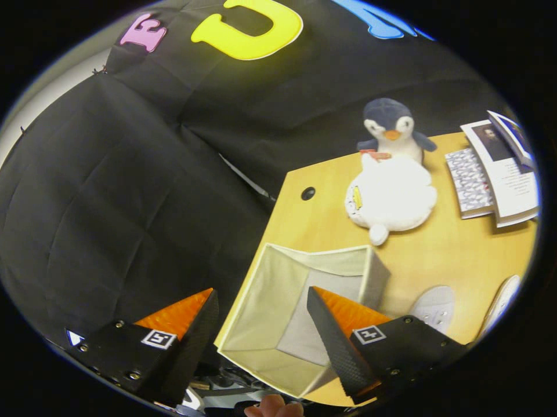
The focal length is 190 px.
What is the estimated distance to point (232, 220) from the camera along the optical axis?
92.2cm

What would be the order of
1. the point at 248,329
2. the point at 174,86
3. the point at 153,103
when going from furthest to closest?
the point at 153,103 → the point at 174,86 → the point at 248,329

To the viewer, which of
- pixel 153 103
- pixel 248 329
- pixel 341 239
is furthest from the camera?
pixel 153 103

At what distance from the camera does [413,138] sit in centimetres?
28.7

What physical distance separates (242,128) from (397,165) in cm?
61.1

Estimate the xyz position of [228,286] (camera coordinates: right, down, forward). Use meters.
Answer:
(-0.250, 0.456, 0.870)

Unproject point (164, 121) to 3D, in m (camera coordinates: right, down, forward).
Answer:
(-0.543, -0.500, 0.719)

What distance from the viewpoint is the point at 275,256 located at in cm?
32.3

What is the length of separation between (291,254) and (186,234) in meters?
0.65

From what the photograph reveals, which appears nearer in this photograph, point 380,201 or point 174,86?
point 380,201

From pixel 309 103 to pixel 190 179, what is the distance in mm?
637

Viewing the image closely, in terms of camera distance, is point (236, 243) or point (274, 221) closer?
point (274, 221)

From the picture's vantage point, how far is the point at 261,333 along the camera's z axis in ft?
0.88

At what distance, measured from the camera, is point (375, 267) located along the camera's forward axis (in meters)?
0.21

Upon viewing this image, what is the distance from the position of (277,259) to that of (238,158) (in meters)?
0.71

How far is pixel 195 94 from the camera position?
57.7 cm

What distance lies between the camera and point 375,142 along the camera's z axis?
1.183 feet

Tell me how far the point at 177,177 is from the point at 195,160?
129mm

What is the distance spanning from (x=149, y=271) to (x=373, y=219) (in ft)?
2.86

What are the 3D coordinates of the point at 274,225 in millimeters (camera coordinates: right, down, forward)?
(-13, 69, 665)

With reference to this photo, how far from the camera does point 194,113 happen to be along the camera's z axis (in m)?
0.68

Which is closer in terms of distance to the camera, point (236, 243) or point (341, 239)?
point (341, 239)

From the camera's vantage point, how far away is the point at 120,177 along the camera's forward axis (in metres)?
0.63
